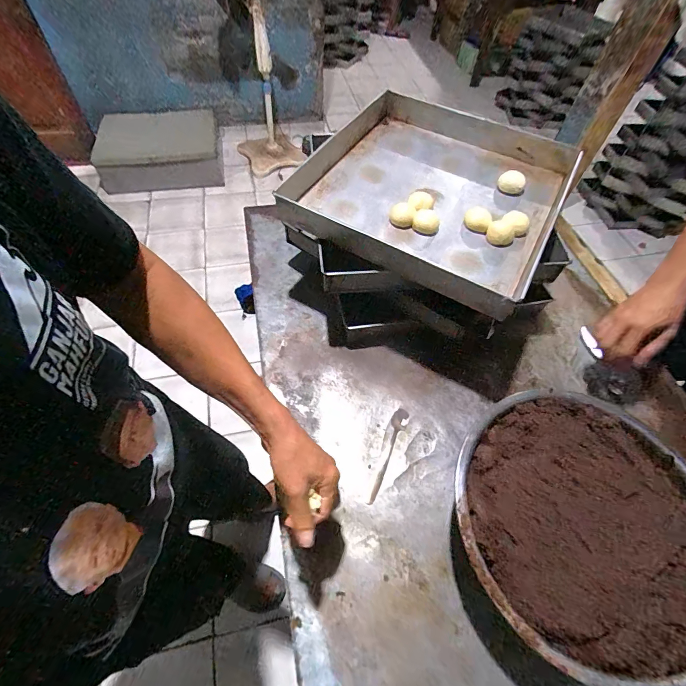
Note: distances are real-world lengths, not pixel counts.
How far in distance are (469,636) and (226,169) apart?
250.3cm

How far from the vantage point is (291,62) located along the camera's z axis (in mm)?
2182

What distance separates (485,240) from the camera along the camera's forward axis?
0.682m

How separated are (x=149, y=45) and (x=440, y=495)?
2837 millimetres

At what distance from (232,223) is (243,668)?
6.583 feet

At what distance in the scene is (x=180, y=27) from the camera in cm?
202.7

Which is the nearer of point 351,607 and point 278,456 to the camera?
point 278,456

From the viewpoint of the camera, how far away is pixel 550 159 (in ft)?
2.603

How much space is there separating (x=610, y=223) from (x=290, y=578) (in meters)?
2.613

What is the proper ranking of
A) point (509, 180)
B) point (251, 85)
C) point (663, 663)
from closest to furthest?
point (663, 663)
point (509, 180)
point (251, 85)

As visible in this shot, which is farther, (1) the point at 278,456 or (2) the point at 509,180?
(2) the point at 509,180

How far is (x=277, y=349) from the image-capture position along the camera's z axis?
0.729 meters

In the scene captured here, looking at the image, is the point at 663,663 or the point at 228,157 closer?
the point at 663,663

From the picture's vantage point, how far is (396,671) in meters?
0.467

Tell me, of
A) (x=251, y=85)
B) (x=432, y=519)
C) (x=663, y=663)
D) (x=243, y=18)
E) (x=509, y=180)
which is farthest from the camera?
(x=251, y=85)

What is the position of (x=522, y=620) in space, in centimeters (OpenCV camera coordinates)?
(20.3, 31.3, 40.7)

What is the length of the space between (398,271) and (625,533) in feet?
1.558

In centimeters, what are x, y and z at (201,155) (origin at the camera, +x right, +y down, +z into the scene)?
(-90.5, -119.8, 229.4)

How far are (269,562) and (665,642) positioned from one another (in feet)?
3.190

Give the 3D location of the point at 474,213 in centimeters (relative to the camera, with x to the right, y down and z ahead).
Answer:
(25.2, -24.8, 69.0)

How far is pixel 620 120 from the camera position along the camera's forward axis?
1891 mm

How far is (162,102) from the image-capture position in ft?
7.422

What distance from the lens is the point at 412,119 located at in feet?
2.920
